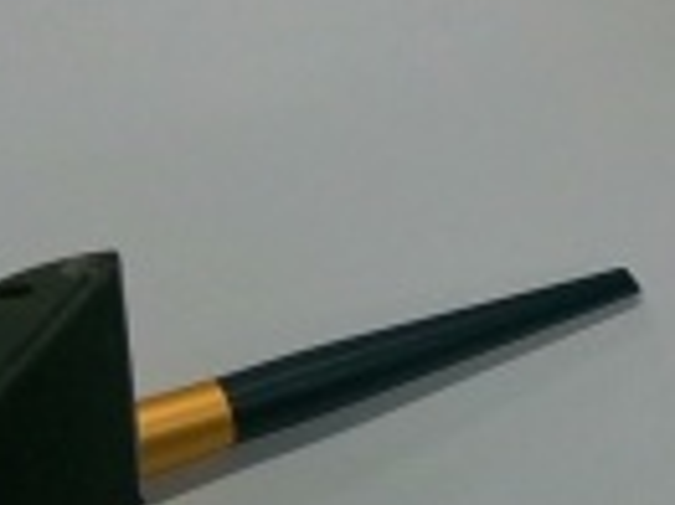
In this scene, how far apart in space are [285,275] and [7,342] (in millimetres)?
160

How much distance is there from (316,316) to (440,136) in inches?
2.84

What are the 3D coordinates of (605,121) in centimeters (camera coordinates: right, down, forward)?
(7.4, -3.6, 30.1)

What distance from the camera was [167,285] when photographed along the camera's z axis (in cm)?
23.8

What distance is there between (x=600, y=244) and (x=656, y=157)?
0.140 ft

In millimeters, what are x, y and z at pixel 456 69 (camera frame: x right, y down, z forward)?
(33, -51, 308)

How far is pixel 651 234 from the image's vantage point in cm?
27.0

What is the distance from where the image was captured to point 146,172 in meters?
0.261

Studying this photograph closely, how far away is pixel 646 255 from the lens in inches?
10.43

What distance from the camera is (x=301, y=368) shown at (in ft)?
0.701

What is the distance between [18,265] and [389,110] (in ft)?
0.338

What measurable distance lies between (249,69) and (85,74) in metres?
0.041

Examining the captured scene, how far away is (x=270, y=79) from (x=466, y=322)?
3.78 inches

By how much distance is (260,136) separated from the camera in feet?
0.905

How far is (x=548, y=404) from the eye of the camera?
22.9 cm

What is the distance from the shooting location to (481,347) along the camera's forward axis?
23.1cm

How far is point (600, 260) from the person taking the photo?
0.858 ft

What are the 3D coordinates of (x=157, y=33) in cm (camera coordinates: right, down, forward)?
(-4.6, -5.8, 30.0)
